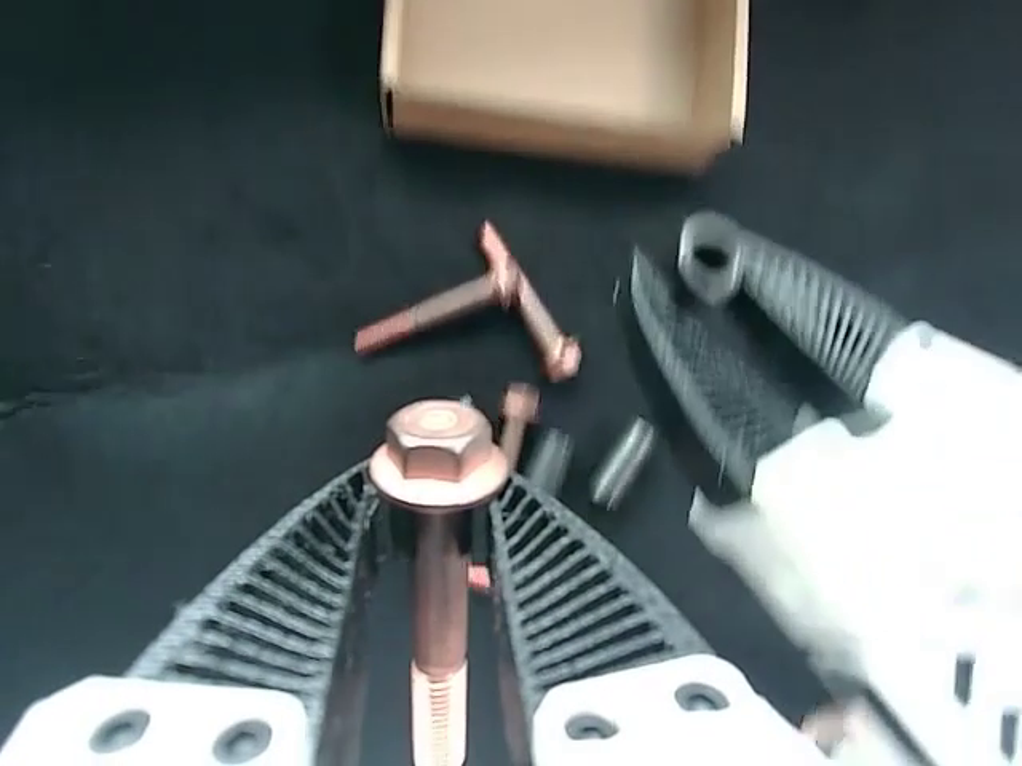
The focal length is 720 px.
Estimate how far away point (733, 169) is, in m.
0.350
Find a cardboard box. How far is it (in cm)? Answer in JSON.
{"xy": [633, 83], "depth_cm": 34.6}
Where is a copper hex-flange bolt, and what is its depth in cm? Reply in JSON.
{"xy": [438, 466], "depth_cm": 11.3}
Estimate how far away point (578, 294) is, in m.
0.332
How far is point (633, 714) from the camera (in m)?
0.075
